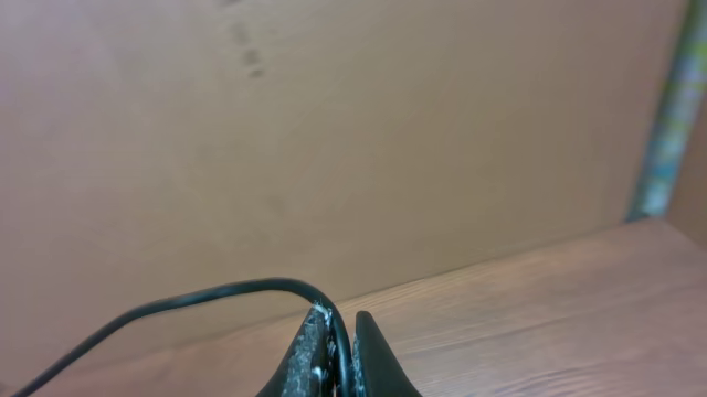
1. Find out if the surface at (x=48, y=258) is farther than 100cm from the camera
No
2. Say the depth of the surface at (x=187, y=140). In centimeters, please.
Roughly 56.3cm from the viewpoint.
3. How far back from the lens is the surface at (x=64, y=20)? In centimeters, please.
Looks like 45.8cm.
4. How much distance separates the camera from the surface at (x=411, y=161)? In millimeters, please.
Maybe 626mm.
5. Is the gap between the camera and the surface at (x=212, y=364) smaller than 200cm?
Yes
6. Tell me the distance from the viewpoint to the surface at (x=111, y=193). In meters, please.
The camera is 0.602m from the surface at (x=111, y=193).
